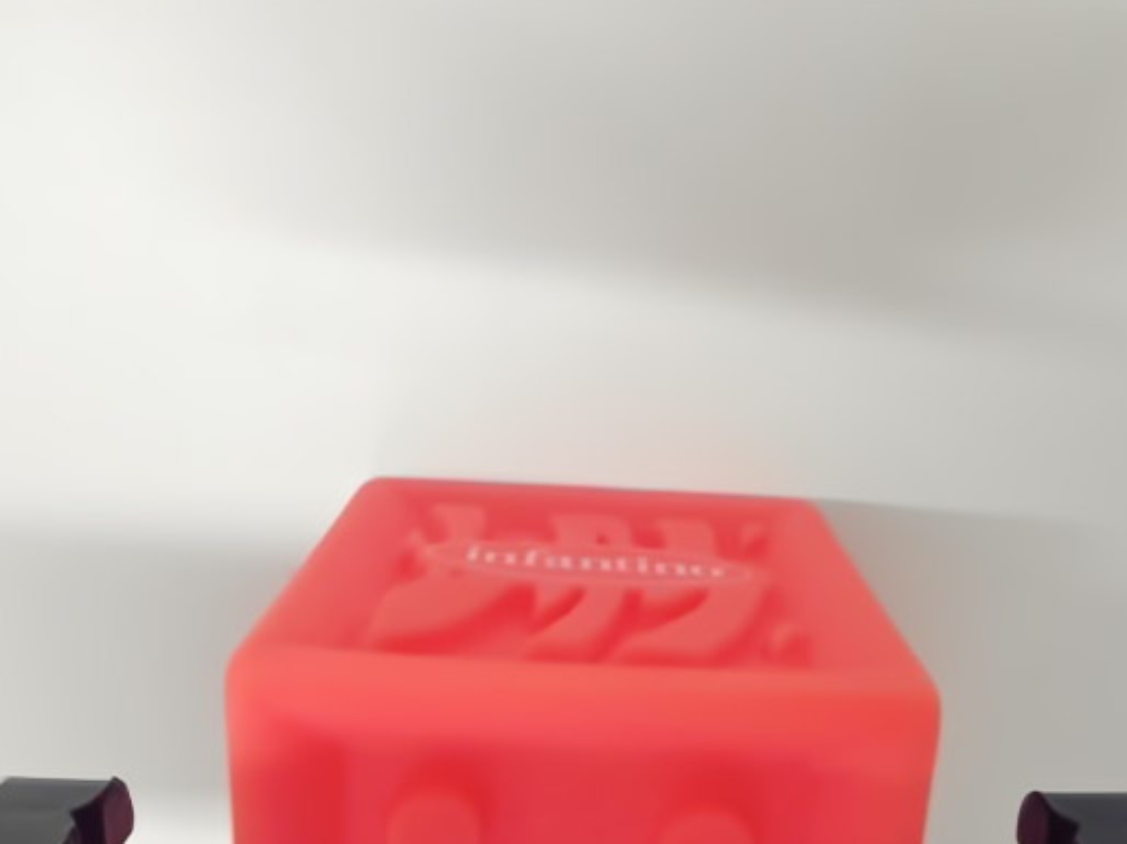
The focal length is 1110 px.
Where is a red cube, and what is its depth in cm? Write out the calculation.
Pixel: (586, 750)
Endpoints: (233, 762), (932, 762)
Size in pixels = 932 - 233 = 699 px
Physical size: about 5.3 cm
Distance from the camera = focal length * physical size / size in pixels = 1110 * 5.3 / 699 = 8.4 cm
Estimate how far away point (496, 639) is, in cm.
9.3
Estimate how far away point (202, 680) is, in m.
0.14
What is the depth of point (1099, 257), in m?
0.12
